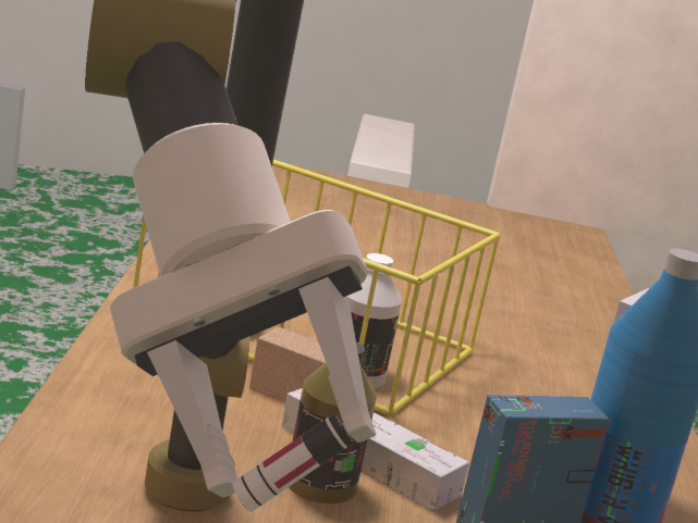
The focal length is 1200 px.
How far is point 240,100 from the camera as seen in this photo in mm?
901

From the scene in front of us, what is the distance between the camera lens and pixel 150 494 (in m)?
1.064

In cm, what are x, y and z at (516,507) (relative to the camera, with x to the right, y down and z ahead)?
(13.6, 19.9, 96.8)

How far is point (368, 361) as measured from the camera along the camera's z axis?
52.93 inches

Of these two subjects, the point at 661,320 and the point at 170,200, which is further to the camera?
the point at 661,320

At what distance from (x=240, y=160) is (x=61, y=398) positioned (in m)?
0.751

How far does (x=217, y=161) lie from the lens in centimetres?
51.6

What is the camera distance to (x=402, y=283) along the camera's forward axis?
67.13 inches

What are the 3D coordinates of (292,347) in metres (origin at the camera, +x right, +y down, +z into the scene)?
(-0.060, 0.091, 1.277)

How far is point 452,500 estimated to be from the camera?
1.155 meters

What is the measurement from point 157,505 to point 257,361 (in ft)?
0.870

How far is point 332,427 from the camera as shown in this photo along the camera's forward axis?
481 mm

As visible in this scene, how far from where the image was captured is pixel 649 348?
3.169 feet

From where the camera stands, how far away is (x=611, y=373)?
0.992 meters

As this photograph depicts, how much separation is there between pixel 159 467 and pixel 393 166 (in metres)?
1.336

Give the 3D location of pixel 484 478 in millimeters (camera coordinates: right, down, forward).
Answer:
(108, 175, 961)

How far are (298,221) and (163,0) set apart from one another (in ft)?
0.434

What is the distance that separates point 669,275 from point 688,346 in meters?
0.060

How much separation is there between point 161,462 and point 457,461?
0.933 feet
